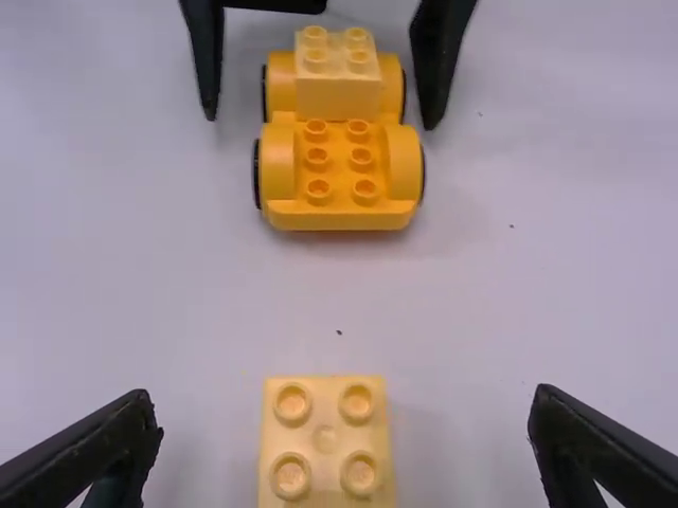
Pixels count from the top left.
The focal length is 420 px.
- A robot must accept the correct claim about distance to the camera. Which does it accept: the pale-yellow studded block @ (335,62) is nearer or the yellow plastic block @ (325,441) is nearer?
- the yellow plastic block is nearer
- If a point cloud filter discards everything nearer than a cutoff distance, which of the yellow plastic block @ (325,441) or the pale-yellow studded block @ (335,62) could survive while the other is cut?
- the pale-yellow studded block
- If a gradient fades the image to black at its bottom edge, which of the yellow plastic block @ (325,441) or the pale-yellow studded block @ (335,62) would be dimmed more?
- the yellow plastic block
